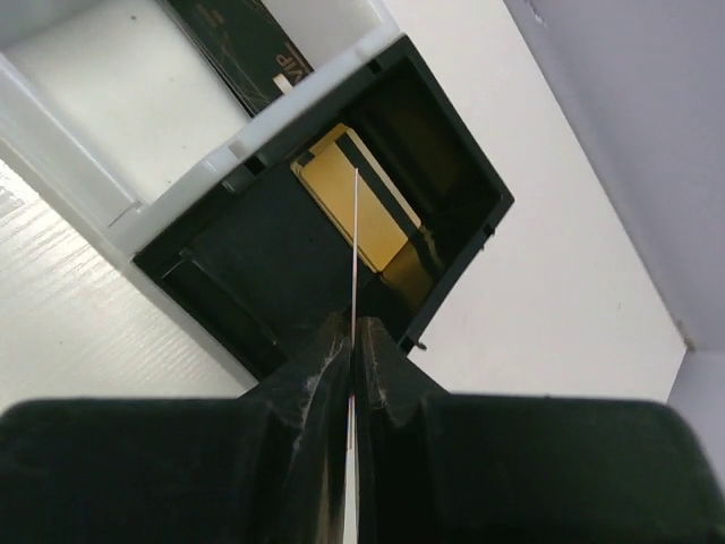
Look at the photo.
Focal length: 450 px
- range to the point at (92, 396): 0.217 meters
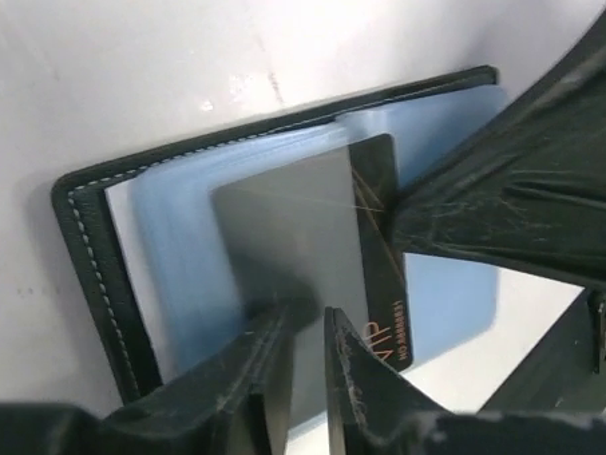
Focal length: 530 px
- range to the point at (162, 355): 0.129 meters
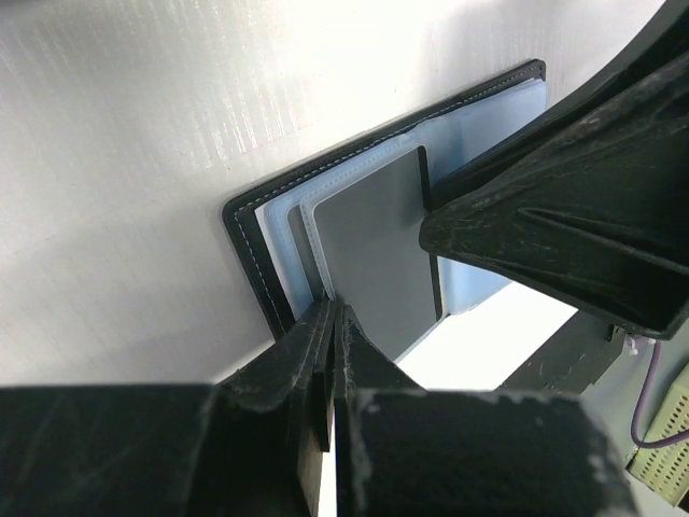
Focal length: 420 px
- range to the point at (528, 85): 0.184 meters
